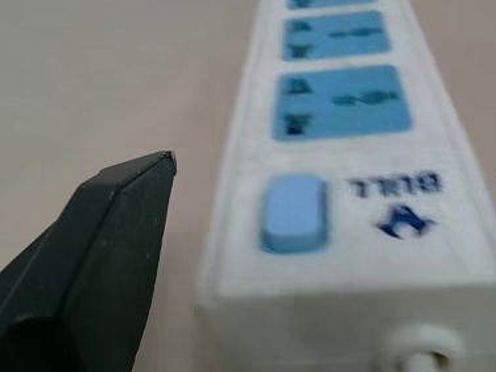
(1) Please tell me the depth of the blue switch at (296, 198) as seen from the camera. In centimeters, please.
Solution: 9.8 cm.
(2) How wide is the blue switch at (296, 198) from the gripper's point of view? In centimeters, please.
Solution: 1.1 cm.
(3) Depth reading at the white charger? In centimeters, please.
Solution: 8.6 cm.
